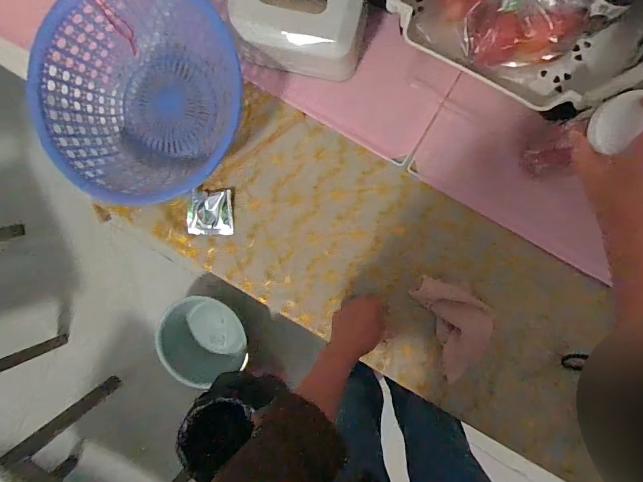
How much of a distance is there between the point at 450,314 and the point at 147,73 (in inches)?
24.84

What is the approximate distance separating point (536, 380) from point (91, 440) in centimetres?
129.7

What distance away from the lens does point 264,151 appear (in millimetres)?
594

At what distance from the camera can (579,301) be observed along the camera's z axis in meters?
0.54

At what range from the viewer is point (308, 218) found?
23.72 inches

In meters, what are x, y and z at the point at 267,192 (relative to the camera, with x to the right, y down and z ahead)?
(-0.088, -0.080, 0.604)

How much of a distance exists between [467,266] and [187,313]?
80.8 centimetres

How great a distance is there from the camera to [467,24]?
0.45m

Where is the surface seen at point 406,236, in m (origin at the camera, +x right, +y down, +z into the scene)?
(0.137, -0.007, 0.592)

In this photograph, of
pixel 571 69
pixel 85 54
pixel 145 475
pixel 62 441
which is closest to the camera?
pixel 571 69

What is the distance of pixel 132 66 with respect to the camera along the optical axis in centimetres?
60.6

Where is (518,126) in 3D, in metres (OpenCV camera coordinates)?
(0.287, -0.167, 0.536)

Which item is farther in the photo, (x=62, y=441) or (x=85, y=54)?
(x=62, y=441)

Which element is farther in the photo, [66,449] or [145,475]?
[145,475]

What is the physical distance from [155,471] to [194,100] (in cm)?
136.6

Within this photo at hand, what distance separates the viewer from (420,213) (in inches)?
22.98

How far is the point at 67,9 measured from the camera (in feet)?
1.66

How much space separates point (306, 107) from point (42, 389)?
3.355ft

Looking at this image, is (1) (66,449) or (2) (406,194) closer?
(2) (406,194)

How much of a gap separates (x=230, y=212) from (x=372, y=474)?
62.5 centimetres

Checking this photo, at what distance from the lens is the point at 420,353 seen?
0.59 m

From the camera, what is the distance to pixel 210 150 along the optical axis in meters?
0.59

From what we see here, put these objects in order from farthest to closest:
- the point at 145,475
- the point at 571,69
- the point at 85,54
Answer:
the point at 145,475 > the point at 85,54 > the point at 571,69
